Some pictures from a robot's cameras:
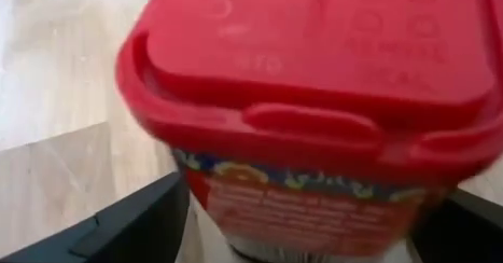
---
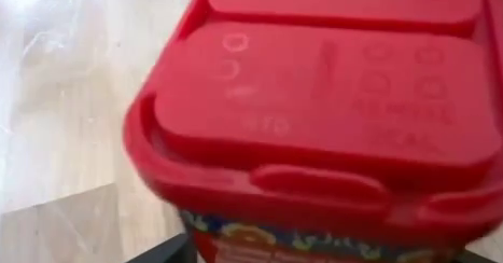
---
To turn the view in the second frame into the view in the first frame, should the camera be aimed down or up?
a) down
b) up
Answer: a
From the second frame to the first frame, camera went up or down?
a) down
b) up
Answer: a
